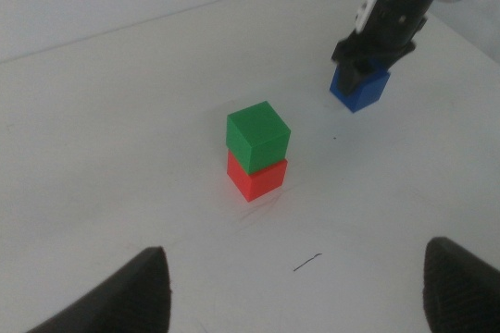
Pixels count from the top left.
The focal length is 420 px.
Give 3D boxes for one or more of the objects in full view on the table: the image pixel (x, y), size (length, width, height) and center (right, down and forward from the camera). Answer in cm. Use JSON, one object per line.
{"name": "red cube", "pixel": [253, 186], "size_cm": [6.9, 3.2, 5.7], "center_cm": [0.5, 1.7, 50.6]}

